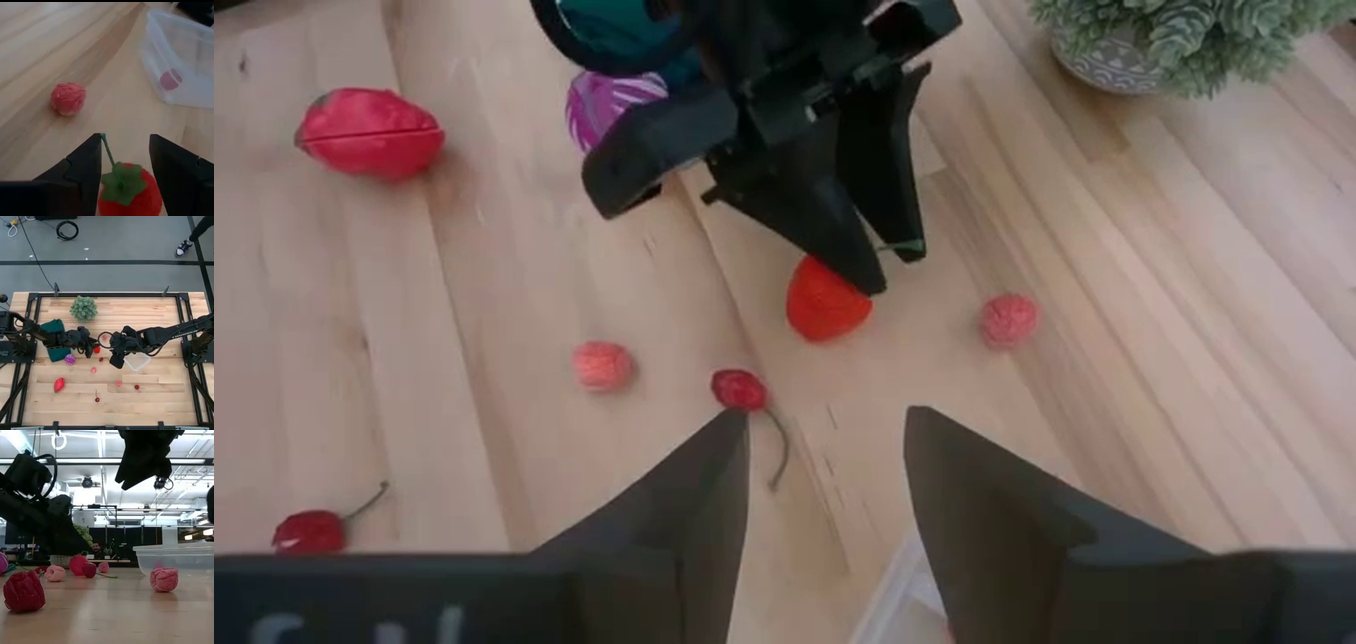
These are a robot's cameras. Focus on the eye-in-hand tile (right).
- the strawberry at x=826, y=303 distance along gripper axis: 0.157 metres
